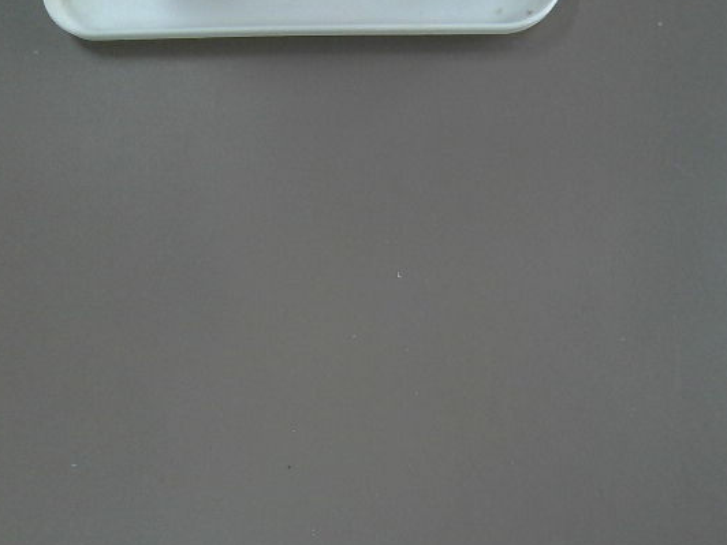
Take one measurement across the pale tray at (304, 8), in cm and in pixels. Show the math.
Physical span: about 29.6 cm
Edges: (47, 12), (550, 12)
Span in pixels = 550 - 47 = 503 px
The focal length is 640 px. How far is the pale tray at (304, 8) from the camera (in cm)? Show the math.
Depth = focal length * physical span / span in pixels = 640 * 29.6 / 503 = 37.7 cm
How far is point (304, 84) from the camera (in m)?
0.370
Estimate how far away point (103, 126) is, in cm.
37.8
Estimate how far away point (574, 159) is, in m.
0.354
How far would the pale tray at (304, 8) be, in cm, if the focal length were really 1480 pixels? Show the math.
Depth = focal length * physical span / span in pixels = 1480 * 29.6 / 503 = 87.1 cm
